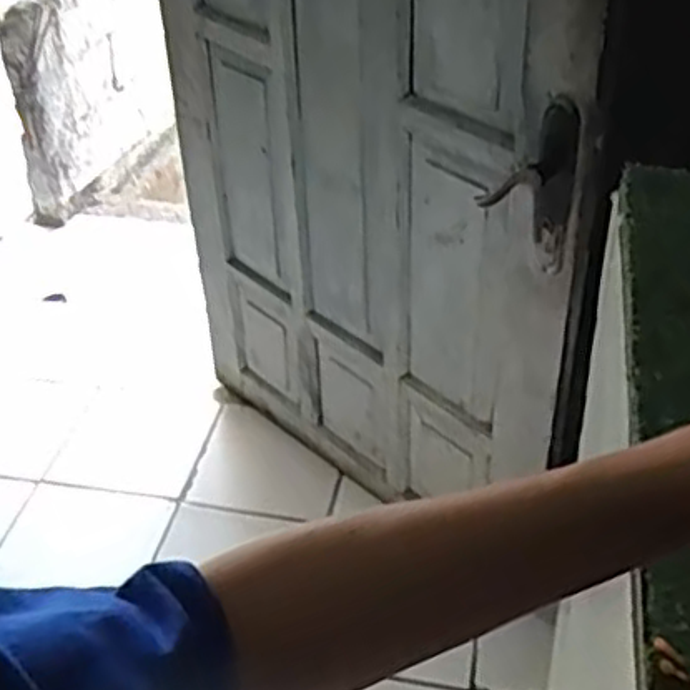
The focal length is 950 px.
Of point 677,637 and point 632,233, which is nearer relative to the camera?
point 677,637

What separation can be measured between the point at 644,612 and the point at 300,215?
1314 mm

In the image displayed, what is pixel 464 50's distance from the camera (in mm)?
1207

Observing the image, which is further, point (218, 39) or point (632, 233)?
point (218, 39)

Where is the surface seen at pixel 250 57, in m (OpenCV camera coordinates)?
(-0.160, -0.488, 1.586)

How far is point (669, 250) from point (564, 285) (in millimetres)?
552

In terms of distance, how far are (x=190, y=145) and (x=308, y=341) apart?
449mm

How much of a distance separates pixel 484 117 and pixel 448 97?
6.4 centimetres

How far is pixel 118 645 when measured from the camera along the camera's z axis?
30.0cm

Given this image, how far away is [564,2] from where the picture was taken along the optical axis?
1.040 m

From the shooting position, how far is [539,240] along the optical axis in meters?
1.228

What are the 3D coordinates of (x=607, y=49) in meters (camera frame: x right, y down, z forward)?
(0.291, -0.330, 1.048)

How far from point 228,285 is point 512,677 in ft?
3.147

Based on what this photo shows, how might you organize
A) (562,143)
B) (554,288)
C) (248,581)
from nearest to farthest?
(248,581), (562,143), (554,288)

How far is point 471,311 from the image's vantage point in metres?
1.470

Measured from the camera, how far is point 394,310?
1.604 metres

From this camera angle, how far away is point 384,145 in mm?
1396

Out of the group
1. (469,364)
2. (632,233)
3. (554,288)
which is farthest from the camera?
(469,364)

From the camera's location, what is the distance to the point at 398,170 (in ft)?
4.612

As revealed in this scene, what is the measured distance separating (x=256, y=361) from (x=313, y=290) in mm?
392

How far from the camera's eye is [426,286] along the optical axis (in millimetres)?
1507

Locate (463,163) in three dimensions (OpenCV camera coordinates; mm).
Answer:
(161, -250, 1296)

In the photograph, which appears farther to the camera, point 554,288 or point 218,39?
point 218,39
